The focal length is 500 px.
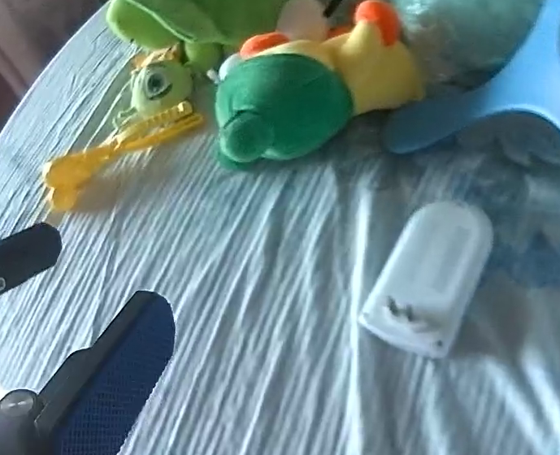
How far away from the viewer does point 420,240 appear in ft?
1.141

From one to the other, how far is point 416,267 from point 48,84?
61.5cm

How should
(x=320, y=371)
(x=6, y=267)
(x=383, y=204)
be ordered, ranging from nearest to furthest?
1. (x=6, y=267)
2. (x=320, y=371)
3. (x=383, y=204)

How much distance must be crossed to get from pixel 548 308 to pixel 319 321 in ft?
0.546

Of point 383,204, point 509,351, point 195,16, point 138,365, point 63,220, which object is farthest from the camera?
point 63,220

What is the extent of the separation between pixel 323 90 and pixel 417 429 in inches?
10.28

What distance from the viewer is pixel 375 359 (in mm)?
343

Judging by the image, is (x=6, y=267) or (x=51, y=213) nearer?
(x=6, y=267)

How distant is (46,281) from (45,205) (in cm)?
10.2

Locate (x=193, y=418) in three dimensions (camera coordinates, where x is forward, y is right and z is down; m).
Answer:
(0.367, -0.072, 0.149)

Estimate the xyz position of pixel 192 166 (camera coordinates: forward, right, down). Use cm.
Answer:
(49.4, -8.8, -5.8)

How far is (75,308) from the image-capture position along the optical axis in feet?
1.504

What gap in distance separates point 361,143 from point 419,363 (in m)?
0.203

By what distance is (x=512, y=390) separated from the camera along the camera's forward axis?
0.973 feet

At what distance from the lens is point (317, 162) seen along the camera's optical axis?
1.458ft

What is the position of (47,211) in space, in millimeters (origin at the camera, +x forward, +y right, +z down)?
(538, -271, -9)

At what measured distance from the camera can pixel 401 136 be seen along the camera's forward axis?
413mm

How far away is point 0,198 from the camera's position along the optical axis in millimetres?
587

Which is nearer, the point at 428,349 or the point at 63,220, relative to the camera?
the point at 428,349

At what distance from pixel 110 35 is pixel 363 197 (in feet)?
1.675

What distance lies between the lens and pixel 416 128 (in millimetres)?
404

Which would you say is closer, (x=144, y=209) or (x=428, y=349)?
(x=428, y=349)

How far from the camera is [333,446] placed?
12.71 inches
